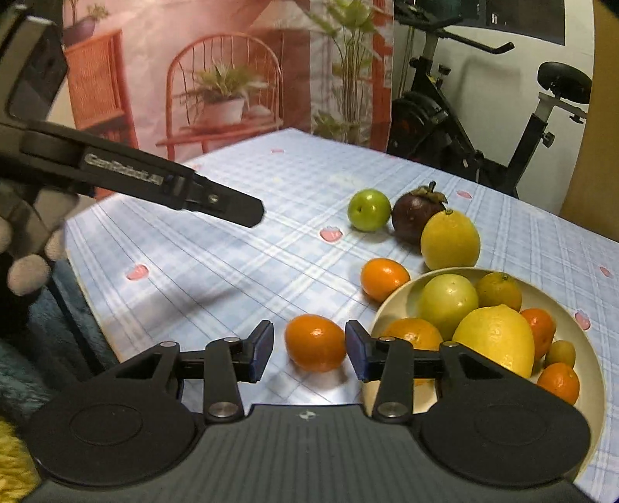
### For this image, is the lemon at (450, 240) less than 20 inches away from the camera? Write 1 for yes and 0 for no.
1

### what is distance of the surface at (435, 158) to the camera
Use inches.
42.1 inches

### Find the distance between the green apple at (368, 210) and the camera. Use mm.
269 millimeters

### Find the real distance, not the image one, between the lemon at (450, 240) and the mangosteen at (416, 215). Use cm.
5.2 centimeters

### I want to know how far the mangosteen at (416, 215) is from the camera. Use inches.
9.8 inches

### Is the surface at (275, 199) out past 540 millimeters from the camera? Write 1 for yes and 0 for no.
0

